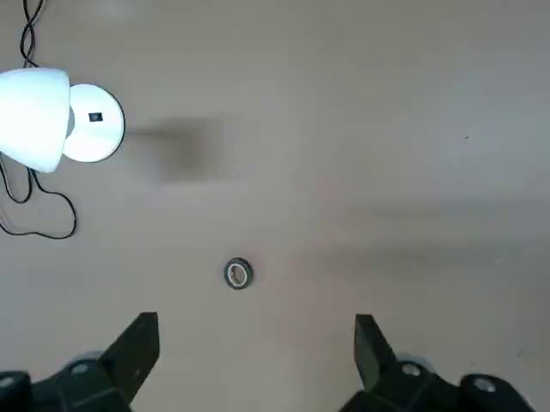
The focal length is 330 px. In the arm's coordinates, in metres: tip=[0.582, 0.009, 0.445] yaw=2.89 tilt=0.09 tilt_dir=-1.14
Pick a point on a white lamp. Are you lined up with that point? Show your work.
White lamp: pixel (43, 119)
Going straight down, the gripper lands at: (289, 224)
Gap right in the picture: about -0.231 m
Gap up in the picture: about 0.132 m
Picture right, in the arm's axes = (cos(yaw), sin(yaw)) = (cos(2.89), sin(2.89)) = (-0.969, 0.249)
Picture up, in the arm's axes = (-sin(yaw), cos(yaw)) = (-0.249, -0.969)
Move = gap right * picture right + gap up * picture up = -0.231 * (-0.969, 0.249) + 0.132 * (-0.249, -0.969) = (0.191, -0.185) m
New position = tip + move = (0.582, 0.009) + (0.191, -0.185) = (0.773, -0.176) m
Distance to move = sqrt(0.191^2 + (-0.185)^2) = 0.266 m
Lined up (within 0.02 m)? 0.266 >= 0.02, so no
